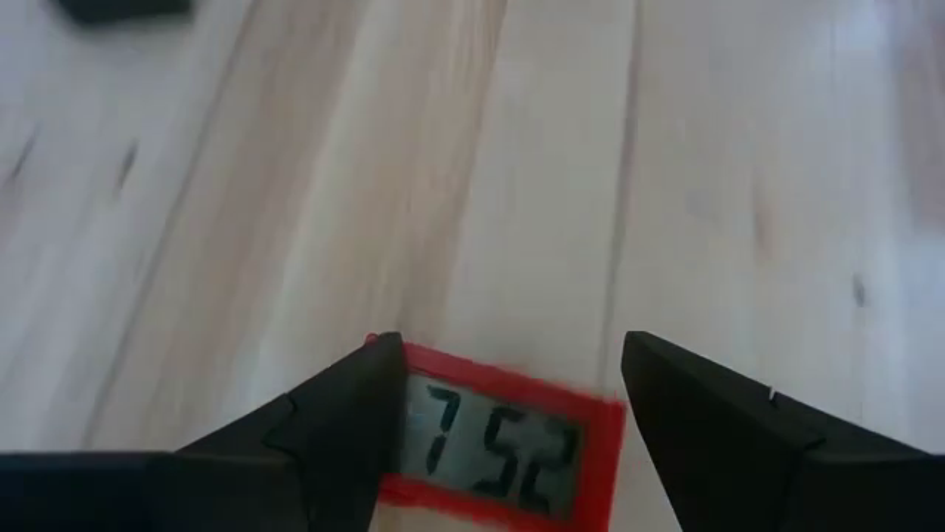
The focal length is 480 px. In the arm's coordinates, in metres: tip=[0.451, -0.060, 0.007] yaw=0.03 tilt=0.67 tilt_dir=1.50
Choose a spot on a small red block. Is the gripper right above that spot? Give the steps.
Small red block: pixel (502, 447)
Going straight down, the gripper lands at: (509, 363)
Error right in the picture ≈ -0.005 m
Error up in the picture ≈ -0.020 m
Picture right, in the arm's axes = (cos(yaw), sin(yaw)) = (cos(0.03), sin(0.03)) = (1.000, 0.030)
Picture up, in the arm's axes = (-sin(yaw), cos(yaw)) = (-0.030, 1.000)
Move = error right × picture right + error up × picture up = -0.005 × (1.000, 0.030) + (-0.020) × (-0.030, 1.000) = (-0.004, -0.020) m
Target = tip + move = (0.451, -0.060) + (-0.004, -0.020) = (0.447, -0.080) m
Length of the move = √((-0.004)² + (-0.020)²) = 0.02040 m
Lined up (within 0.02 m)? 0.02040 ≥ 0.02, so no
